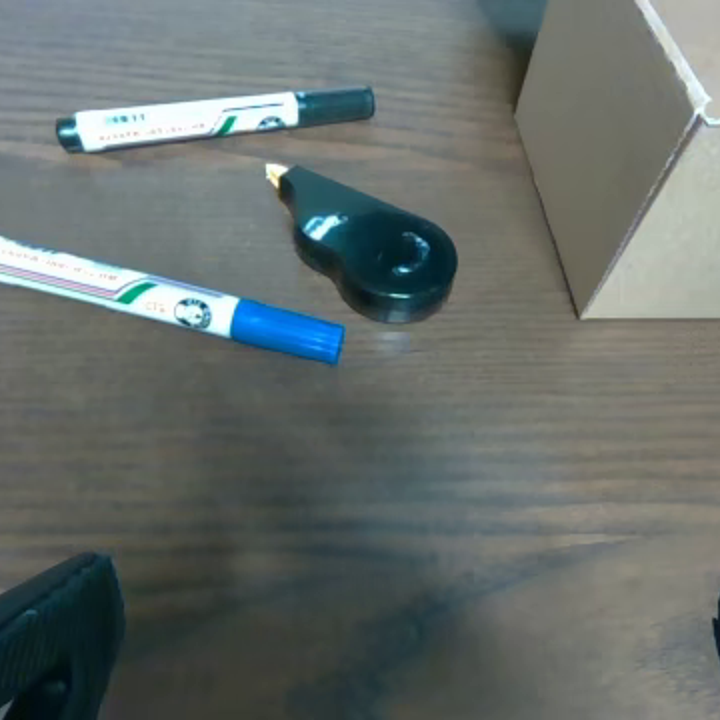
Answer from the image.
To open up space between the gripper and the blue marker at column 25, row 267, which way should the gripper move sideways? Format: JSON
Answer:
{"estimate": "right"}
State whether the gripper appears to the left or right of the smooth white cylindrical whiteboard marker at column 97, row 131 in the photo. Format: JSON
Answer:
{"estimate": "right"}
Quick check: if the gripper pushes 20 centimetres straight ahead, do the fingertips go beyond the blue marker at column 25, row 267? Format: JSON
Answer:
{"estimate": true}
